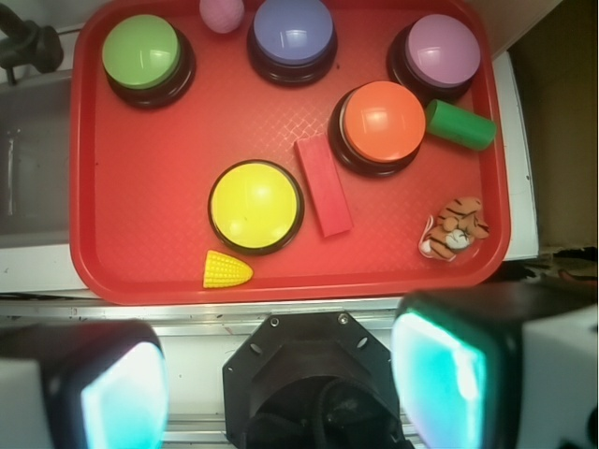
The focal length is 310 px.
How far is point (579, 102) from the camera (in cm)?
24.7
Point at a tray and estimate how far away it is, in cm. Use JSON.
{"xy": [140, 234], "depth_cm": 28.8}
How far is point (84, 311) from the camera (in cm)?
28.5
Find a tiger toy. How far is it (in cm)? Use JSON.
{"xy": [456, 227], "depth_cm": 26.7}
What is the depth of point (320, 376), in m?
0.202
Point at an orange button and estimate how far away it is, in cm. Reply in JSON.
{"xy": [384, 122], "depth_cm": 26.3}
